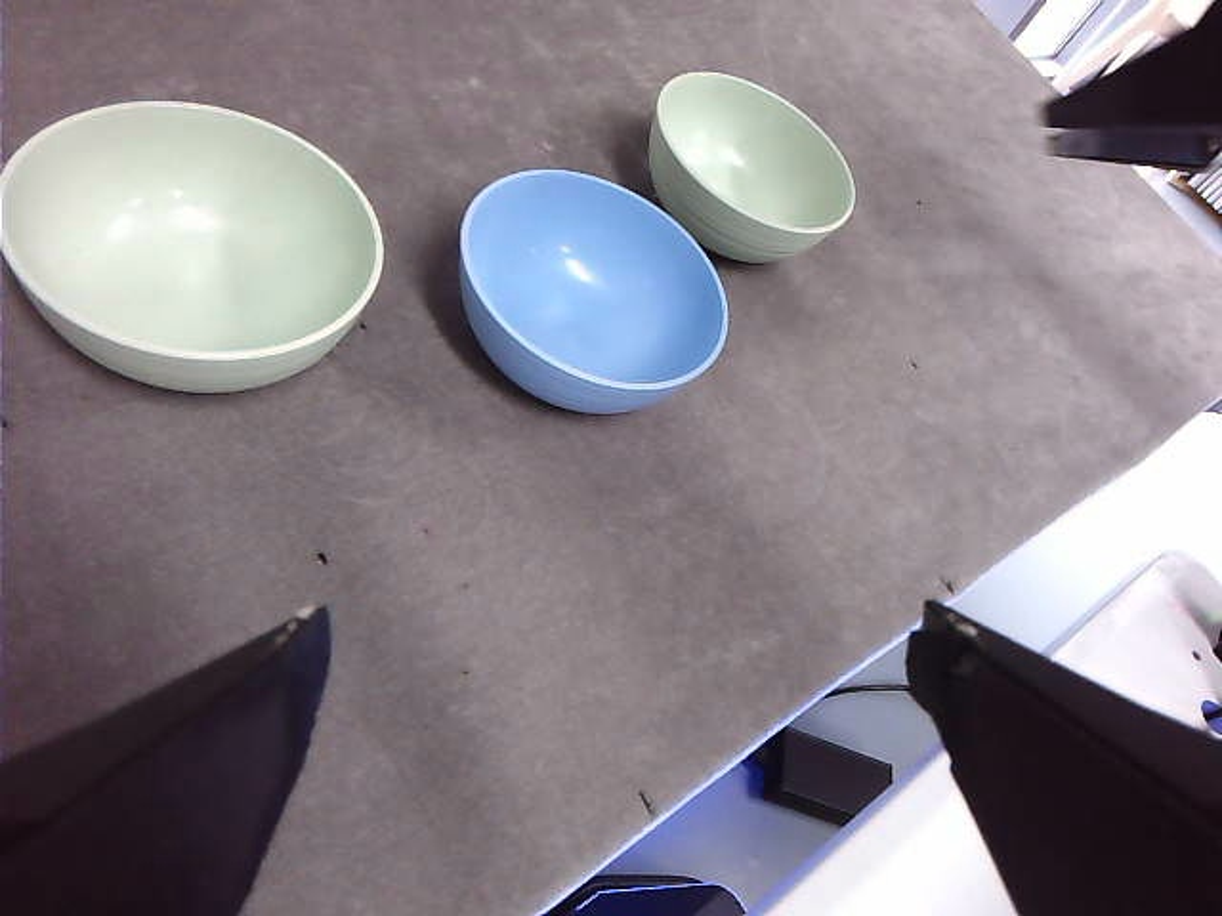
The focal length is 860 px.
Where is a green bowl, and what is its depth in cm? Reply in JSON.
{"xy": [749, 172], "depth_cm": 60.1}
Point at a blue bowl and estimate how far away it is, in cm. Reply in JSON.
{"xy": [592, 296], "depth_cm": 47.3}
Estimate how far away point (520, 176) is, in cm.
42.9
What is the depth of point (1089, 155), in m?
0.300
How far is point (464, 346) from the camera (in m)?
0.435
